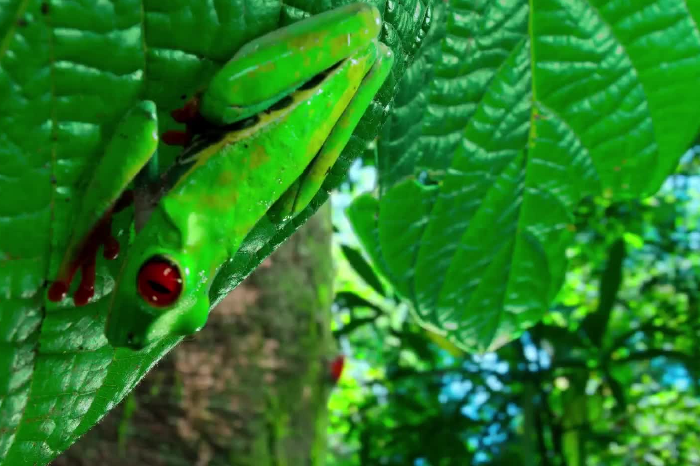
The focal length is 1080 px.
The depth at the spot at pixel (43, 155) is 4.3 inches.
Along the camera's viewing axis, the red-eyed tree frog is 5.5 inches out.
Ranking the spot at pixel (35, 221) and the spot at pixel (134, 227) by depth, the farther comes out as the spot at pixel (134, 227).
The spot at pixel (44, 38) has a depth from the camera of 4.2 inches.
The 3D distance between the spot at pixel (35, 221) and the red-eyed tree frog near (225, 169) comes to 1.4 inches.
